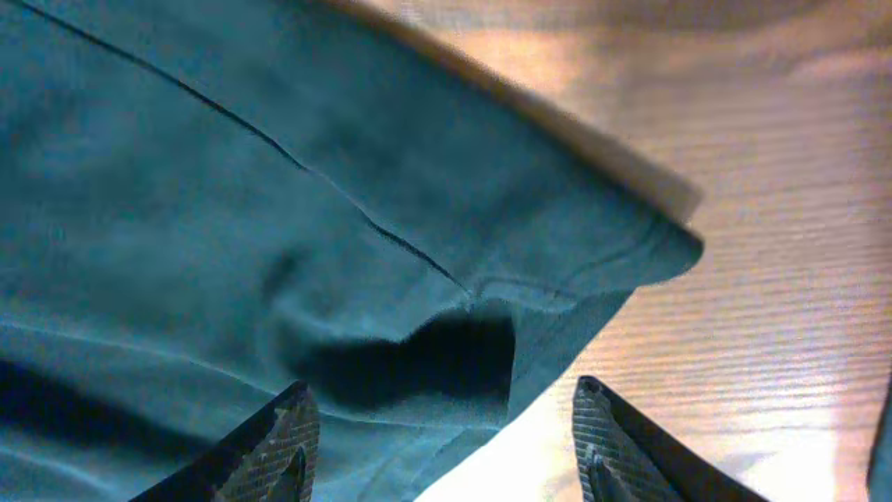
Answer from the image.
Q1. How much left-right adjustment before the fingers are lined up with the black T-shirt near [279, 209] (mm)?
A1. 56mm left

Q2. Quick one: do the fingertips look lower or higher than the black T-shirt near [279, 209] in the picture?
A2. lower

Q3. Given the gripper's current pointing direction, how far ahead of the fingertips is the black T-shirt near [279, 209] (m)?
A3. ~0.073m

